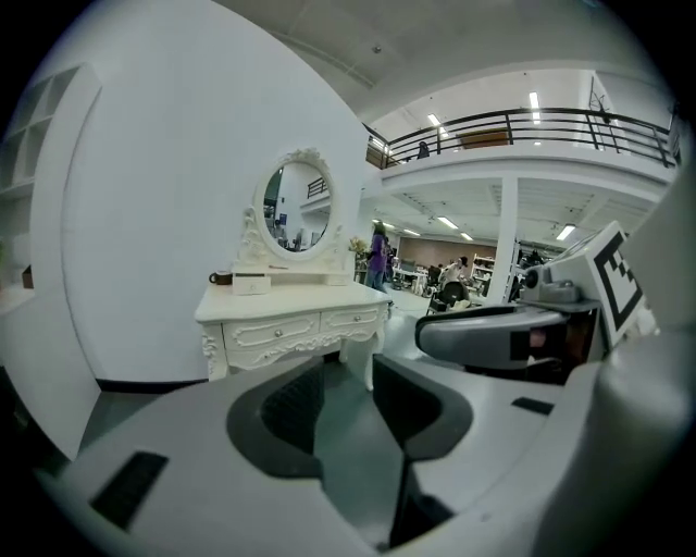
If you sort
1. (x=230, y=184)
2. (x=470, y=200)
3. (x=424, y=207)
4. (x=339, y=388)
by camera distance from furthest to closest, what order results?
(x=424, y=207) > (x=470, y=200) > (x=339, y=388) > (x=230, y=184)

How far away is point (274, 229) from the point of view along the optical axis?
899mm

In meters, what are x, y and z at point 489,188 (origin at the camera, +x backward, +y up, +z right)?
(-2.235, 1.660, 2.561)

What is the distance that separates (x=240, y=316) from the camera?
50.4 centimetres

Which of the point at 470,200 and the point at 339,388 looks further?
the point at 470,200

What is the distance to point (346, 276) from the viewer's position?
1.15 meters

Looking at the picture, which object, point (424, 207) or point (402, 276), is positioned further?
point (402, 276)

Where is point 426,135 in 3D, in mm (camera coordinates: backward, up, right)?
(-2687, 3123, 1666)

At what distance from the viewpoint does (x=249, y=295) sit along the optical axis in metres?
0.68

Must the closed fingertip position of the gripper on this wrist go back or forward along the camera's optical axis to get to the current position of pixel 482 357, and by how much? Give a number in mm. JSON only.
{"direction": "back", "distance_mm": 33}

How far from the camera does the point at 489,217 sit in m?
3.65

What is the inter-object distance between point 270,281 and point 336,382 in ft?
3.25

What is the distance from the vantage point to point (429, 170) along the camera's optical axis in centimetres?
267.2

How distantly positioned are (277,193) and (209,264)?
1.845 feet

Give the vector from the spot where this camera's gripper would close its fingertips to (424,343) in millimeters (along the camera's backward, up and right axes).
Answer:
(10, 11, 42)

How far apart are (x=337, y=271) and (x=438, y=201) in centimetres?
429.1

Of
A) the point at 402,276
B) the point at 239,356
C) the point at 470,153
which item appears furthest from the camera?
the point at 402,276

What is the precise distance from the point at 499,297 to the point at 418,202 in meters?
3.57

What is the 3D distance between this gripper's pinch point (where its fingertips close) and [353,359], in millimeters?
1593

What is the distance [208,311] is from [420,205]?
17.246ft

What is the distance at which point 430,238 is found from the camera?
5.65 metres

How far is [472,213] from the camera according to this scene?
390.5 centimetres

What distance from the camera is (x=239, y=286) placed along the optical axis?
2.138 ft

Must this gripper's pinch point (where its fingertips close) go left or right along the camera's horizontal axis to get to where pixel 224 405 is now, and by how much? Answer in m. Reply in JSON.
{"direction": "left", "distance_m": 0.060}

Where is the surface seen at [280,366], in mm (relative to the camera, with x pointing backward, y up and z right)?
(-91, -55, -44)

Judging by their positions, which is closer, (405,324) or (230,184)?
(230,184)

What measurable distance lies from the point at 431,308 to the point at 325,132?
7.524 feet
